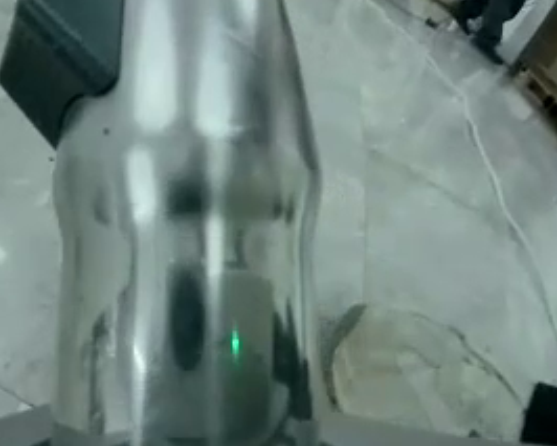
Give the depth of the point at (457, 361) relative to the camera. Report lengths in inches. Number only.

12.0

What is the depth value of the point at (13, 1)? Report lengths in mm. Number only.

331

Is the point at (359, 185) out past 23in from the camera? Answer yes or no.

No.

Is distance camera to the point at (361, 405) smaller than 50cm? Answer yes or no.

Yes.

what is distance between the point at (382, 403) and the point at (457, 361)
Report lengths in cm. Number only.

11.4

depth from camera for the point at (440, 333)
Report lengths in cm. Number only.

31.2

